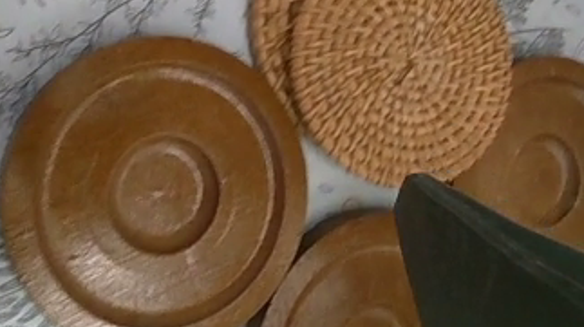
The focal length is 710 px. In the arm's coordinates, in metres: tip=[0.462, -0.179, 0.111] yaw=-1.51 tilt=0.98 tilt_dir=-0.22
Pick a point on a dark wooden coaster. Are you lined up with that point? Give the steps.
Dark wooden coaster: pixel (154, 172)
Going straight down, the gripper lands at: (89, 164)
Offset right in the image ≈ 0.023 m
Offset up in the image ≈ -0.003 m
Image right, in the arm's axes = (cos(yaw), sin(yaw)) = (cos(-1.51), sin(-1.51)) = (0.061, -0.998)
Image up, in the arm's axes = (-sin(yaw), cos(yaw)) = (0.998, 0.061)
Move = offset right * image right + offset up * image up = 0.023 * (0.061, -0.998) + (-0.003) * (0.998, 0.061) = (-0.002, -0.023) m
New position = tip + move = (0.462, -0.179) + (-0.002, -0.023) = (0.460, -0.202) m
Length of the move = sqrt((-0.002)^2 + (-0.023)^2) = 0.023 m
Lined up (within 0.02 m)? 0.023 >= 0.02, so no
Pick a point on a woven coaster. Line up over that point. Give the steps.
Woven coaster: pixel (400, 69)
Going straight down, the gripper lands at: (89, 164)
Offset right in the image ≈ 0.119 m
Offset up in the image ≈ 0.034 m
Image right, in the arm's axes = (cos(yaw), sin(yaw)) = (cos(-1.51), sin(-1.51)) = (0.061, -0.998)
Image up, in the arm's axes = (-sin(yaw), cos(yaw)) = (0.998, 0.061)
Move = offset right * image right + offset up * image up = 0.119 * (0.061, -0.998) + 0.034 * (0.998, 0.061) = (0.041, -0.117) m
New position = tip + move = (0.462, -0.179) + (0.041, -0.117) = (0.503, -0.296) m
Length of the move = sqrt(0.041^2 + (-0.117)^2) = 0.124 m
Lined up already (within 0.02 m)? 0.124 >= 0.02, so no
